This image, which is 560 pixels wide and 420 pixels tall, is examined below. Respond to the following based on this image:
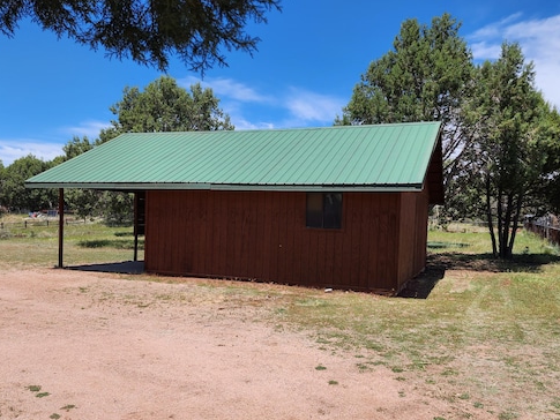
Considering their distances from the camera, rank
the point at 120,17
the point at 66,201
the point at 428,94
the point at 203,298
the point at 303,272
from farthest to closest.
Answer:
the point at 66,201 > the point at 428,94 > the point at 303,272 > the point at 203,298 > the point at 120,17

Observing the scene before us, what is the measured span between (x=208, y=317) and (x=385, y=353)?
141 inches

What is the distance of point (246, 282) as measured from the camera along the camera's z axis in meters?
13.3

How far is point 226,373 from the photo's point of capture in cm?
549

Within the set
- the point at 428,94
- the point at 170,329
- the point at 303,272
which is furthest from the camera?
the point at 428,94

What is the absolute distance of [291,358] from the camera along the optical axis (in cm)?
612

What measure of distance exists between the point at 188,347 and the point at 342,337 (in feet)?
7.63

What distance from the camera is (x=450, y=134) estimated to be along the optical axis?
71.6 feet

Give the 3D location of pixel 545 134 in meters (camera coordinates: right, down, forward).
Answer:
(10.87, -3.08, 19.70)

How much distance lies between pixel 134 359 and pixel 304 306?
464cm

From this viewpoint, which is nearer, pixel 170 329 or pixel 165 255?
pixel 170 329

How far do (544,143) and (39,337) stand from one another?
63.0ft

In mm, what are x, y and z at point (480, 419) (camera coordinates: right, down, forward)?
(1836, 1915, 4269)

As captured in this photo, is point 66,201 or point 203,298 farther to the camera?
point 66,201

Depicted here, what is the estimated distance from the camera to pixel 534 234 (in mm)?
39059

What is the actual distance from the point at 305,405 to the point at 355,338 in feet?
9.19

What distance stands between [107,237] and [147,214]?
19.2m

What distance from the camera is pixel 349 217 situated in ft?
40.3

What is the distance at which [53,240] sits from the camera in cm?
2904

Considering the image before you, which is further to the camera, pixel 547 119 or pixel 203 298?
pixel 547 119

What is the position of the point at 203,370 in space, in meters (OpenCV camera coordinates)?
(-0.89, 1.89, 5.56)

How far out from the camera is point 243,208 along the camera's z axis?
44.2 ft

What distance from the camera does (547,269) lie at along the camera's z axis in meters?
16.9
